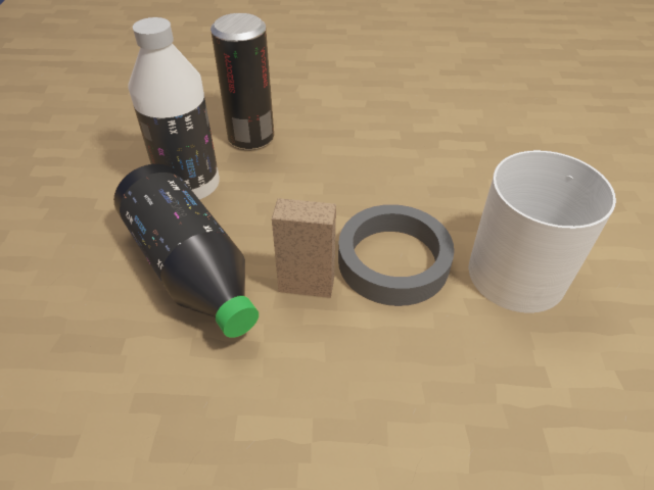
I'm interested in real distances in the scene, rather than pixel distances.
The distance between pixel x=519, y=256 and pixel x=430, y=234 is 9.7 centimeters.
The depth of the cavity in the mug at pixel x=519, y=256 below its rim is 9.7 centimeters.
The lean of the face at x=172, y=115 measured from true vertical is 1°.
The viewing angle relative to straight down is 43°.
